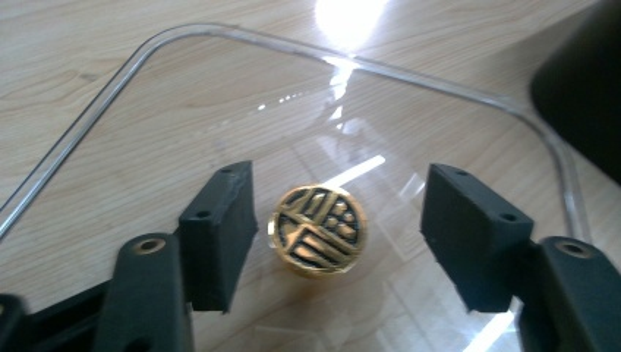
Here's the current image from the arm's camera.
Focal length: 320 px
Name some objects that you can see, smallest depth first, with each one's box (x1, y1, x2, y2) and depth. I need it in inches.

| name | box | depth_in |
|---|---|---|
| gold patterned button | [268, 185, 366, 277] | 4.2 |
| black cylindrical object | [530, 0, 621, 183] | 6.7 |
| clear plastic tray | [0, 25, 589, 351] | 6.8 |

